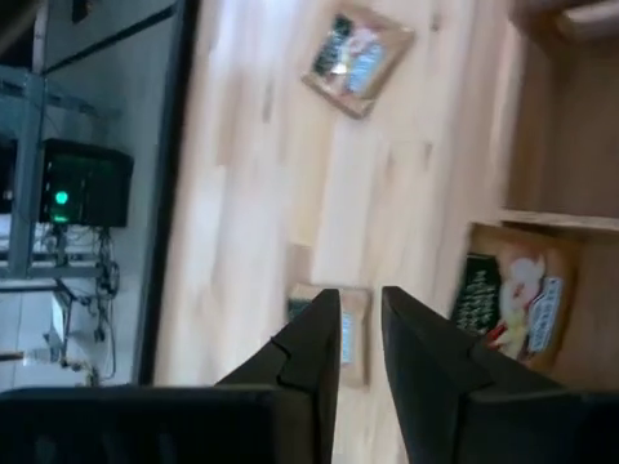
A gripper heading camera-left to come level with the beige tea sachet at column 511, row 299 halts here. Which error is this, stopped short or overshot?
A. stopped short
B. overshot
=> B. overshot
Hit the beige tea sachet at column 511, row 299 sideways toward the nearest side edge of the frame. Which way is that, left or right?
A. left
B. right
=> B. right
